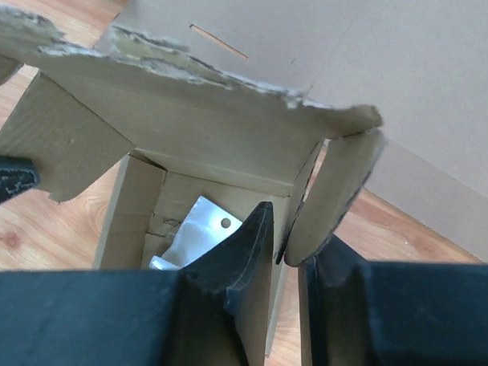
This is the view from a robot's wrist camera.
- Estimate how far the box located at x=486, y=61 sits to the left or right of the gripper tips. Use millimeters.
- For the box located at x=486, y=61: 187 mm right.
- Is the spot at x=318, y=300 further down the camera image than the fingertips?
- Yes.
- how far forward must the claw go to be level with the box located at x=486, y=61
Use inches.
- Around 7.5 in to go.
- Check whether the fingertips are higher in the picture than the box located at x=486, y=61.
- No.
